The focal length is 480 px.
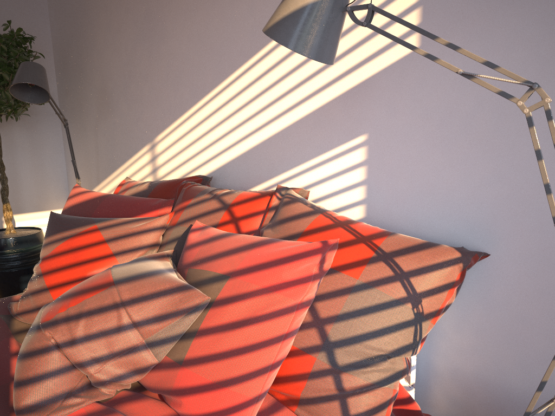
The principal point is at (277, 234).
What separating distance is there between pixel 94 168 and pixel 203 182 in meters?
1.60

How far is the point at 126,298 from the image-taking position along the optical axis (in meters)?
1.37

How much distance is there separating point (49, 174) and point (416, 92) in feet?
10.9

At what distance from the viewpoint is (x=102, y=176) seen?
348cm

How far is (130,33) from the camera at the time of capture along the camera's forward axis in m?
2.85

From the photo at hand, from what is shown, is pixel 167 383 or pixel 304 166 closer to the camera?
pixel 167 383

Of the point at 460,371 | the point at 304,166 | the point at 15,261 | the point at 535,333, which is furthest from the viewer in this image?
the point at 15,261

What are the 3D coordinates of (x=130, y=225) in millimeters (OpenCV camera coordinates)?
(-615, -37, 2015)

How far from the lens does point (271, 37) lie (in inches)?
44.1

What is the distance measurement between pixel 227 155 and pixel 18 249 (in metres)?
1.89

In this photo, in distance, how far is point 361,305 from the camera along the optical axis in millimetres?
1366

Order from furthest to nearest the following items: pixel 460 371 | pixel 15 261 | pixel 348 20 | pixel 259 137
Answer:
pixel 15 261
pixel 259 137
pixel 348 20
pixel 460 371

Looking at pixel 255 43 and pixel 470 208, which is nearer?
pixel 470 208

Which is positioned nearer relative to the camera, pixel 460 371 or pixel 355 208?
pixel 460 371

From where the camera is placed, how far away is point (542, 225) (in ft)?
4.37

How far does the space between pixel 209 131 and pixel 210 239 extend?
957mm

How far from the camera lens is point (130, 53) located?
2885mm

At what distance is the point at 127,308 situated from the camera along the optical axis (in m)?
1.35

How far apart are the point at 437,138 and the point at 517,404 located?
860 millimetres

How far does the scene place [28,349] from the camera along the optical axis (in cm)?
133

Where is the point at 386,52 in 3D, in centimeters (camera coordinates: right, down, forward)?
(36, -61, 161)

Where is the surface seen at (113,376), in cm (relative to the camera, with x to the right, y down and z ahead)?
(-46, 39, 133)

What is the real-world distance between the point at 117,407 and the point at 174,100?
176 centimetres
